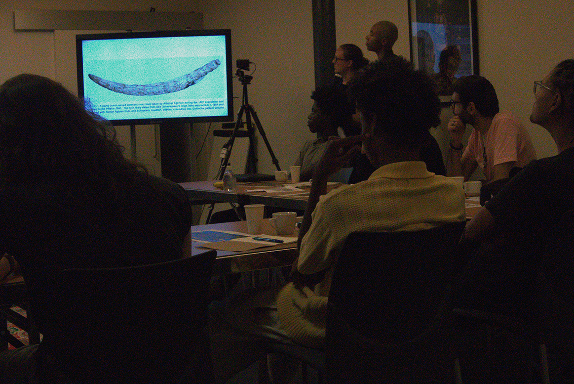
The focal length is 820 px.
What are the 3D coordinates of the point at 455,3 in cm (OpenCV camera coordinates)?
(111, -125, 543)

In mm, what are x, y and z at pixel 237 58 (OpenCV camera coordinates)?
(-483, -1309, 8037)

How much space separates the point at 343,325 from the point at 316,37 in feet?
16.4

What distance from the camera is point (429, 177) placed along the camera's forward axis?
2027mm

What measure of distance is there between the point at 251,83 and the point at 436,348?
19.8 feet

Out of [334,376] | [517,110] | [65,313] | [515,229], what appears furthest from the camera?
[517,110]

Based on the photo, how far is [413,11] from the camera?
18.9 ft

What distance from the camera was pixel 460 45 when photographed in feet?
17.9

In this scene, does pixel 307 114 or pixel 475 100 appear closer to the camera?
pixel 475 100

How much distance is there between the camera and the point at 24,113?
166 centimetres

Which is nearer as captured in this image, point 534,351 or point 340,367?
point 340,367

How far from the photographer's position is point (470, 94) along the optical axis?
4.30m

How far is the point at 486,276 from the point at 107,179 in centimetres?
117

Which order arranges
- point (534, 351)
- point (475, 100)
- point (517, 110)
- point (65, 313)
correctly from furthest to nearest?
point (517, 110)
point (475, 100)
point (534, 351)
point (65, 313)

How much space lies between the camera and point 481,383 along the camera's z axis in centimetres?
312

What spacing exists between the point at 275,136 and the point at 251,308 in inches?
207

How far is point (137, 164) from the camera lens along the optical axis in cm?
173

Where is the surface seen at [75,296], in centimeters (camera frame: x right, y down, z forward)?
(-39, 19, 151)

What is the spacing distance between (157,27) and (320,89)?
13.1 ft

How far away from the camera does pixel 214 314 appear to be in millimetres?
2246

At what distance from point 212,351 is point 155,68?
14.0 feet

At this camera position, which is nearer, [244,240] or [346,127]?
[244,240]

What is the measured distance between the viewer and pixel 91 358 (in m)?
1.56
